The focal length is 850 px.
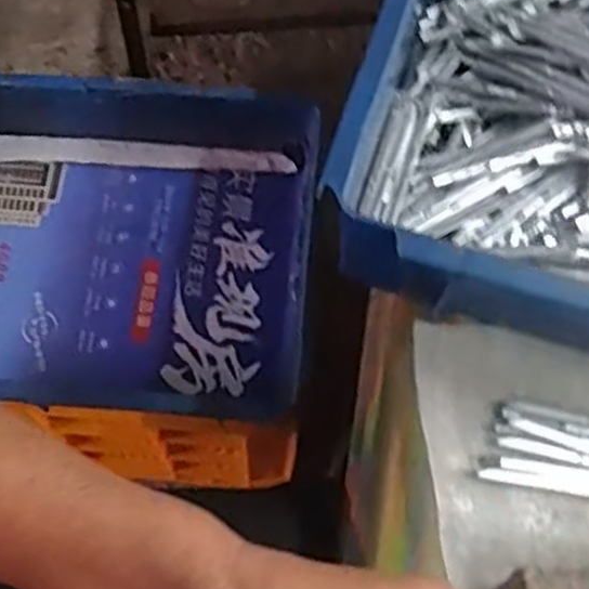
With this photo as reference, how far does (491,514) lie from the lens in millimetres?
406

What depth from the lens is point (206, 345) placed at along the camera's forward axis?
714mm

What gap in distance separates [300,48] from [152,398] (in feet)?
1.972

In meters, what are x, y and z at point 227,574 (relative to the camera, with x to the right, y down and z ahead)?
(-0.023, 0.097, 0.285)

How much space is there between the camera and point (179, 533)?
295 mm

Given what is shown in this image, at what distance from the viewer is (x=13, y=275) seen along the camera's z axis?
723 mm

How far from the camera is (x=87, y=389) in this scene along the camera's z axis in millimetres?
695

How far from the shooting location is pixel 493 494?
41.1 cm

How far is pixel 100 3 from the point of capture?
1109mm

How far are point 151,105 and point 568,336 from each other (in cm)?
43.5

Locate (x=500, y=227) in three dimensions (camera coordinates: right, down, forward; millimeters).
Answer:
(104, -32, 454)

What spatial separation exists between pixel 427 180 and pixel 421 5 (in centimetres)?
9.0

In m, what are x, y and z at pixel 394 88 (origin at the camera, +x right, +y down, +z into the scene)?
(0.049, -0.103, 0.452)

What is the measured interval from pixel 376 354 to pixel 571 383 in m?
0.099

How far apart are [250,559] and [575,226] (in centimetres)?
25.0

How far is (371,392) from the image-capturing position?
46.2 cm

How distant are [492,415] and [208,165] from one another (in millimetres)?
432

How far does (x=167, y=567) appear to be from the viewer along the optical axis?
11.37 inches
